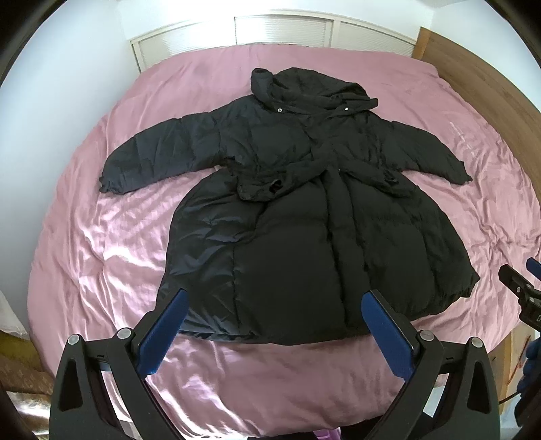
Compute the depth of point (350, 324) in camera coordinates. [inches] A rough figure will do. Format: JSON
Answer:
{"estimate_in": 11}
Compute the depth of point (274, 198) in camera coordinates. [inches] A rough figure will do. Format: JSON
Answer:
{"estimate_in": 15}
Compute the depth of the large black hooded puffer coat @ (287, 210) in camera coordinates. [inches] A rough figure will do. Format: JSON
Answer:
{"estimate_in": 14}
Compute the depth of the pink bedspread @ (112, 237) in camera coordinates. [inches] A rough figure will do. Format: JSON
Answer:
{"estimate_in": 14}
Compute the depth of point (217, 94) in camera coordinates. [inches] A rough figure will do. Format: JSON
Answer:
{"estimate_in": 25}
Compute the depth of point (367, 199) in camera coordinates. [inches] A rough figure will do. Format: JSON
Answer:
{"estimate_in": 15}
